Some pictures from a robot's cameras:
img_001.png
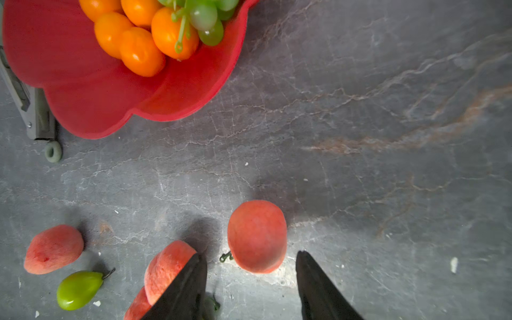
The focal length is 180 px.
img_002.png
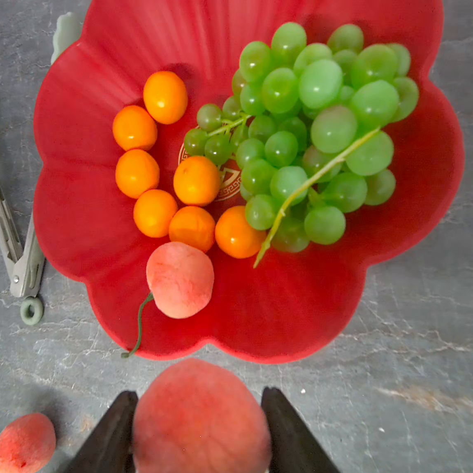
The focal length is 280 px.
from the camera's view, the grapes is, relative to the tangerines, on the right.
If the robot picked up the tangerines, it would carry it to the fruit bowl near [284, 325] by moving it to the right in the frame.
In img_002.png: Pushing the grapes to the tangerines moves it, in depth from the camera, farther
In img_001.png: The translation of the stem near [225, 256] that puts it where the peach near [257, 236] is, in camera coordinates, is 2.5 cm right, 3.5 cm up and 4.7 cm back.
